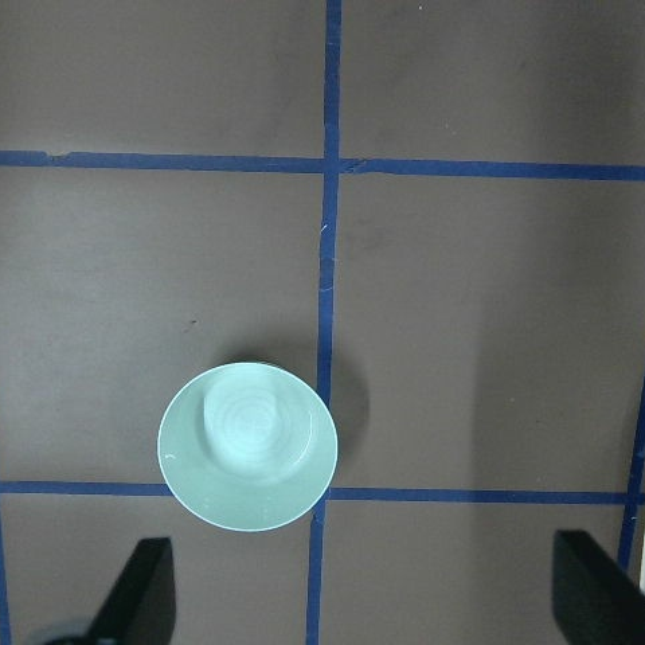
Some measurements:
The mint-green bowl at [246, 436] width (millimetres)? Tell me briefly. Edge to edge, the mint-green bowl at [246, 436] spans 119 millimetres.
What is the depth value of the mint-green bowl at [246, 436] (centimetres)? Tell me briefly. Relative to the camera, the mint-green bowl at [246, 436] sits at a depth of 45.0 centimetres.
